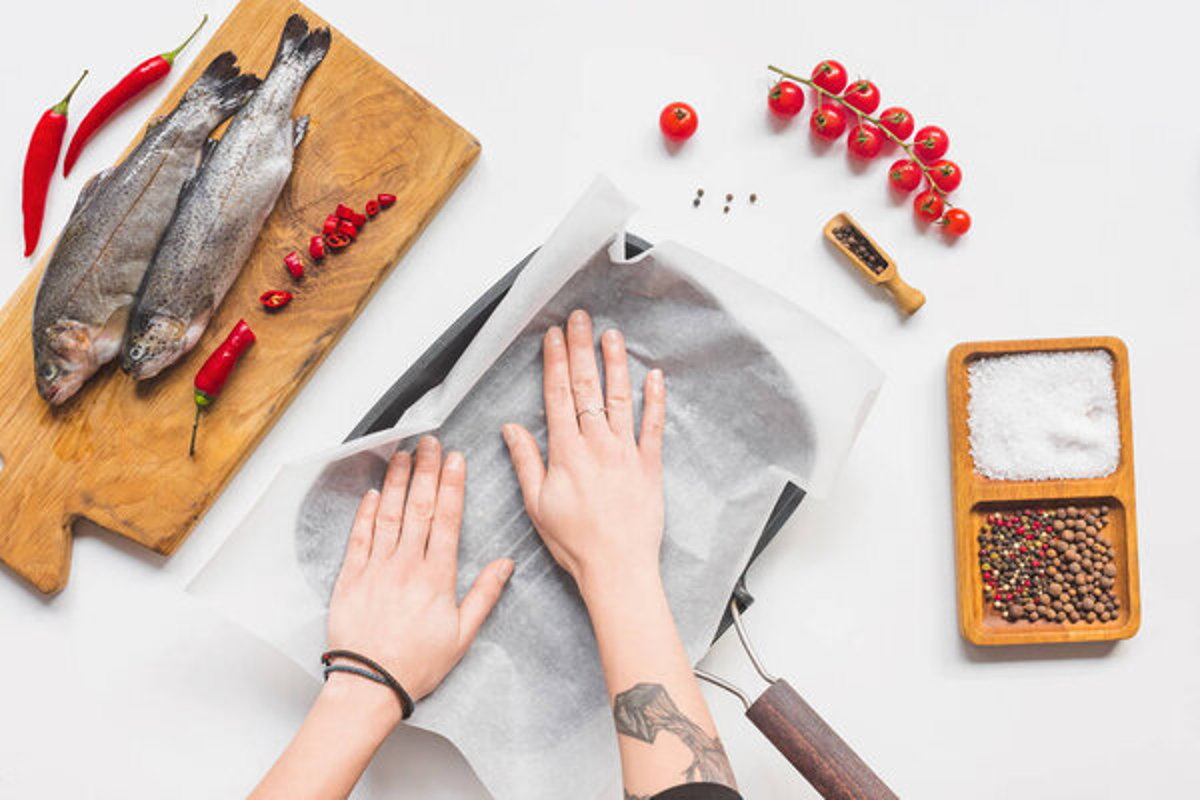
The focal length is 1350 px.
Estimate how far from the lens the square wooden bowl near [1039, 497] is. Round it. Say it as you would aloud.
ninety-one centimetres
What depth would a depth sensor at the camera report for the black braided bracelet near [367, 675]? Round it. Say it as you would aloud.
eighty-three centimetres
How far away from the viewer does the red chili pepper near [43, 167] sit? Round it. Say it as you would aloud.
ninety-two centimetres
